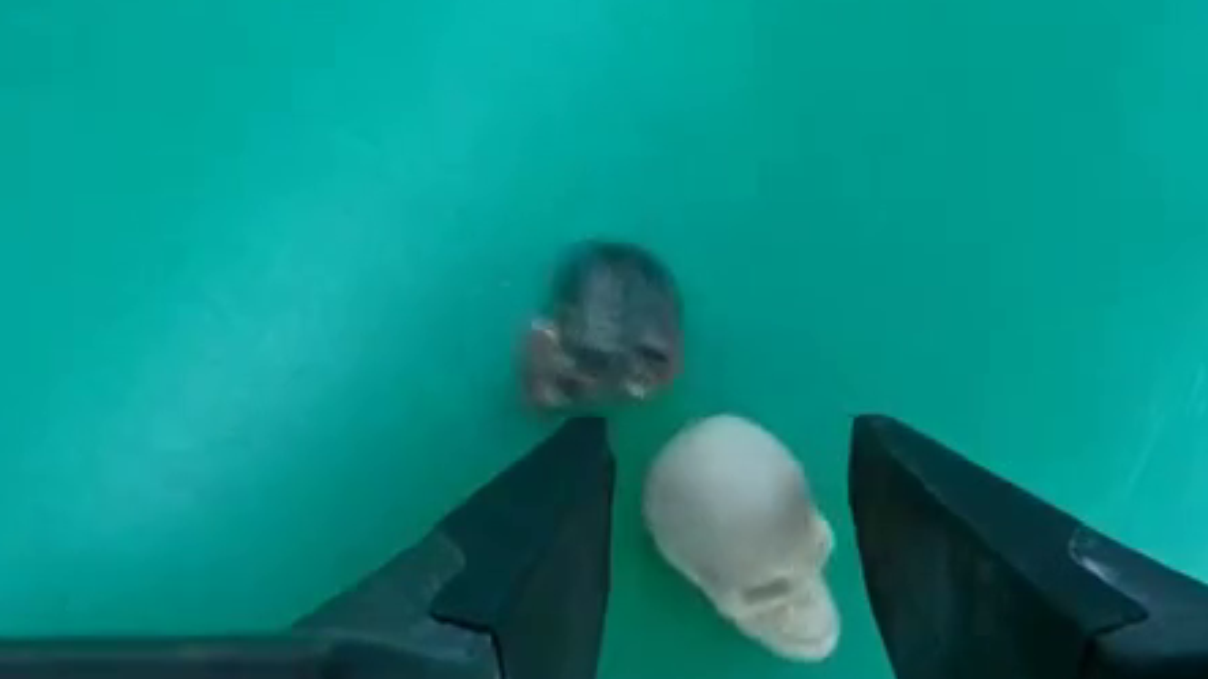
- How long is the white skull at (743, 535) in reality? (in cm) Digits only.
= 3
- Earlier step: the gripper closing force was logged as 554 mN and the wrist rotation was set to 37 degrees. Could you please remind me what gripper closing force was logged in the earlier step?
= The gripper closing force was logged as 554 mN.
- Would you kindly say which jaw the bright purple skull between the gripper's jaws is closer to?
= The skull between the jaws is off-white, not purple, and it is closer to the left jaw.
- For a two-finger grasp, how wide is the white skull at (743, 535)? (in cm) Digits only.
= 2
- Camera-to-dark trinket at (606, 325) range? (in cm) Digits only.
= 11
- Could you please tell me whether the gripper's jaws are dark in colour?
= Yes, they are dark.
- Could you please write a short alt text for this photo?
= A small pale skull sits between two gripper jaws on a green surface, with a blurry dark object just beyond it.
